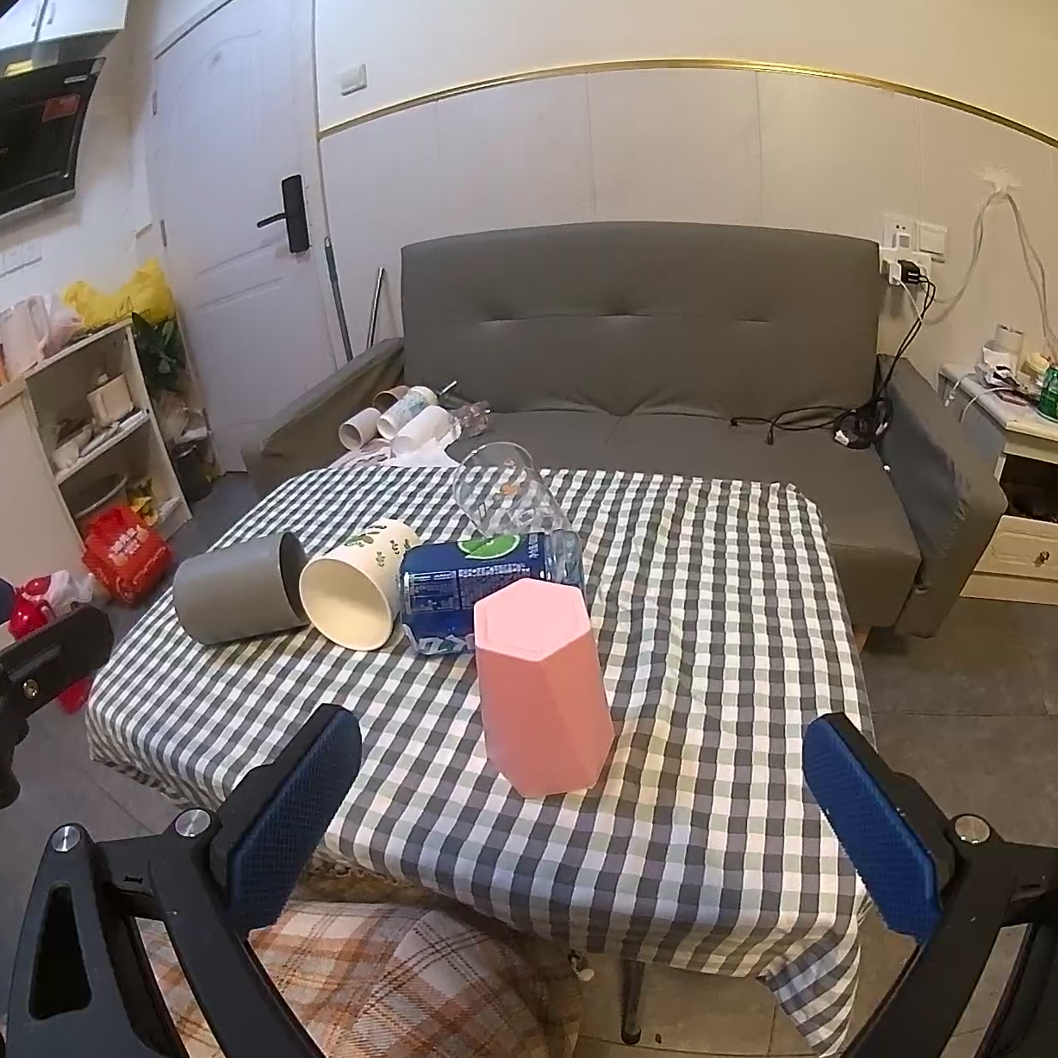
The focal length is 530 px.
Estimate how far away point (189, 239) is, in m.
1.292
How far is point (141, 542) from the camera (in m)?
1.231
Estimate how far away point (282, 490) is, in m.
0.556
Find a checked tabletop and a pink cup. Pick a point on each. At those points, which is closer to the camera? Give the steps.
Checked tabletop: pixel (724, 600), depth ≈ 36.3 cm
Pink cup: pixel (540, 687), depth ≈ 20.9 cm
Depths: 20.9 < 36.3
Answer: pink cup
